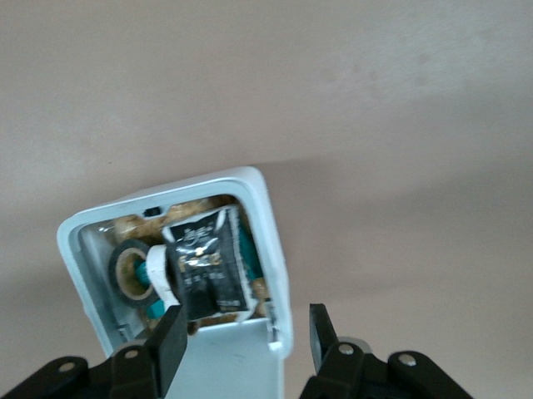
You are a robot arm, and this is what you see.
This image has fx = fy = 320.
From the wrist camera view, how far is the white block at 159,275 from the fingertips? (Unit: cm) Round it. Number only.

10

